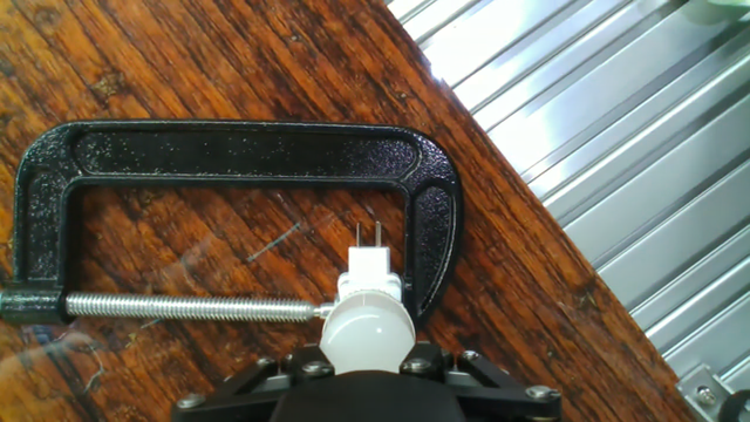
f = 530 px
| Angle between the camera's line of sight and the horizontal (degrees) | 87 degrees |
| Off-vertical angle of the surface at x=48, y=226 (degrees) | 86 degrees |
